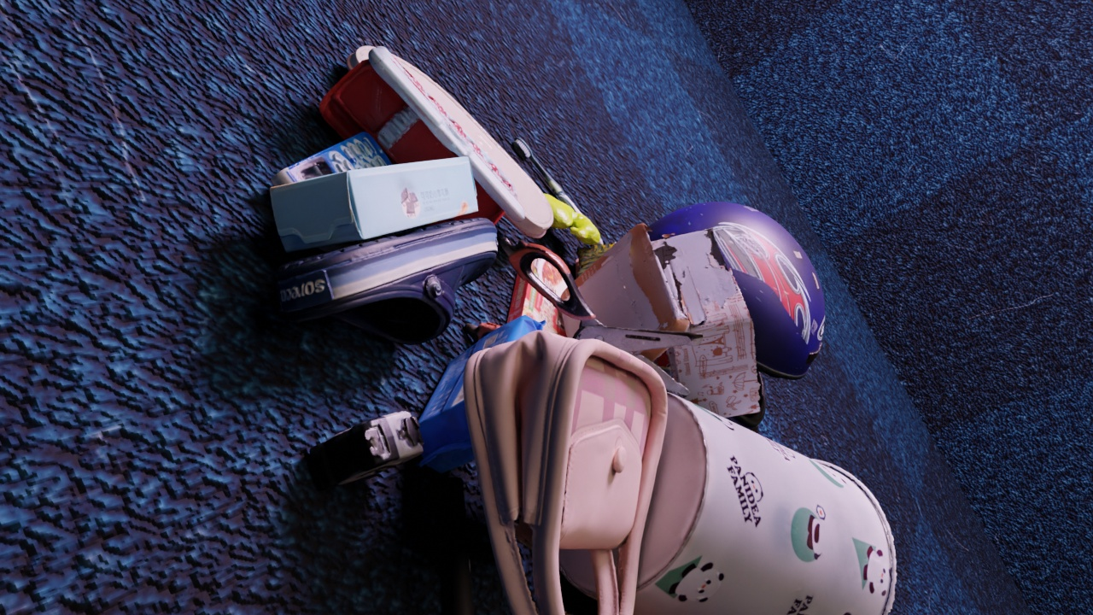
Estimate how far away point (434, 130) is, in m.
0.680
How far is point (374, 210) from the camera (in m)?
0.600
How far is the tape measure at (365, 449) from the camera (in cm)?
54.2
